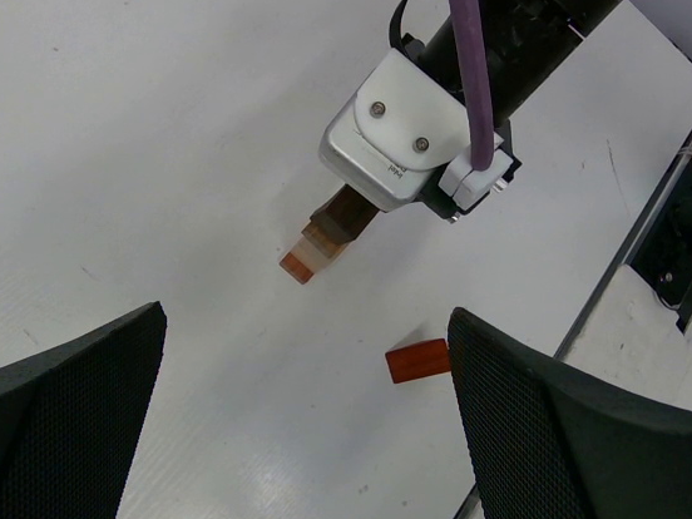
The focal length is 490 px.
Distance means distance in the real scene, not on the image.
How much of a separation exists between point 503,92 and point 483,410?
16.7 centimetres

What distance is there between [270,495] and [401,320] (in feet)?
0.632

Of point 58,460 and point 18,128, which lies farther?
point 18,128

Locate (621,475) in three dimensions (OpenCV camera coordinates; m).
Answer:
(0.035, 0.028, 0.064)

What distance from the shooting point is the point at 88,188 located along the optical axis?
40.9cm

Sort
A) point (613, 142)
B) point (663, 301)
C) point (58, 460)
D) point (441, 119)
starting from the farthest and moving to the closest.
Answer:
1. point (613, 142)
2. point (663, 301)
3. point (441, 119)
4. point (58, 460)

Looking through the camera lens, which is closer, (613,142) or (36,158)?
(36,158)

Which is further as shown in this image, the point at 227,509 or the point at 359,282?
the point at 359,282

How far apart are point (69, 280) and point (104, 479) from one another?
1.087 feet

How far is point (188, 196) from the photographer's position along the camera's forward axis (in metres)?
0.435

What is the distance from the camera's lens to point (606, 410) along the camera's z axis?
75 millimetres

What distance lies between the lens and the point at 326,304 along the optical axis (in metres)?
0.453

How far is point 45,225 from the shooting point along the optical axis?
0.392 meters

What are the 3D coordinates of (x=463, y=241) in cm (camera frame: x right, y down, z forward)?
(12.1, -1.9, 51.3)

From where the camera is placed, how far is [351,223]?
1.134 feet

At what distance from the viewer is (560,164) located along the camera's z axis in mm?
576

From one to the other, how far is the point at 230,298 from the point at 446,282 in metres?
0.214

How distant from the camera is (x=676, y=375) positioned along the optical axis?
0.564 meters

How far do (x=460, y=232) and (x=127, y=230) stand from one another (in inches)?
12.71

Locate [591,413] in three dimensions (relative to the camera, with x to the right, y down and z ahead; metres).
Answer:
(0.036, 0.023, 0.074)

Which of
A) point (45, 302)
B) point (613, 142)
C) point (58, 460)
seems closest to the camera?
point (58, 460)

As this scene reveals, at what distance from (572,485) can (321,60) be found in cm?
49.8

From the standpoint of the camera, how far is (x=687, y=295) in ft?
1.955
